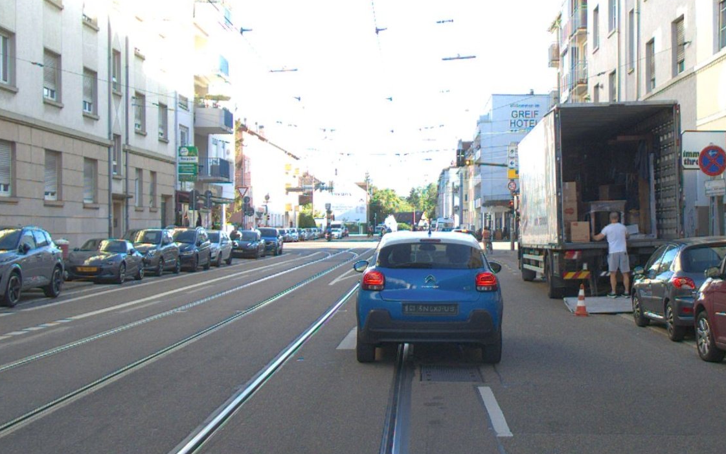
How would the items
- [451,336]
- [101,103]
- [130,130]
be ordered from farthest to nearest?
[130,130], [101,103], [451,336]

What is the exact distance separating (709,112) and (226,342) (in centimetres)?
1693

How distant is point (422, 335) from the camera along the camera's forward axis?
1134cm

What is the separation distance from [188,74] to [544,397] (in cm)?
5042

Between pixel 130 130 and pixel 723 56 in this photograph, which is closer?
pixel 723 56

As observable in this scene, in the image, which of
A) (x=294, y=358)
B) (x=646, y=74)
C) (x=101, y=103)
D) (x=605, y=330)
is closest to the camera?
(x=294, y=358)

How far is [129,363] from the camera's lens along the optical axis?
1227 centimetres

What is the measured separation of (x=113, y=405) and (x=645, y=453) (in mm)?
4583

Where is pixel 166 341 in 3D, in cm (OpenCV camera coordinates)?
(-269, 150, 1465)

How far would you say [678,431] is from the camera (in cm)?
791

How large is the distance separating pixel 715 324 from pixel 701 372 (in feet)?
3.83

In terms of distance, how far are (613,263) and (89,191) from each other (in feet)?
83.4

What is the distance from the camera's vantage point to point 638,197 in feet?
80.9

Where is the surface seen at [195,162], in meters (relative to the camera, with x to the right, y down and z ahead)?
(-8.60, -3.17, 55.04)

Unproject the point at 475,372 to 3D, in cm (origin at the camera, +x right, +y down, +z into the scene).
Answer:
(122, 150, 1134)

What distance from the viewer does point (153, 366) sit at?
11.9 m

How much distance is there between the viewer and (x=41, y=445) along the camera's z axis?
7590 millimetres

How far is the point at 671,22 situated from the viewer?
100 feet

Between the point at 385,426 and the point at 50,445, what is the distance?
2443mm

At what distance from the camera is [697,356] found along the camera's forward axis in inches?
501

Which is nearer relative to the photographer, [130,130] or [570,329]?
[570,329]

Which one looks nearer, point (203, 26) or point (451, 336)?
point (451, 336)

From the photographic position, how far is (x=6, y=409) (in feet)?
30.4
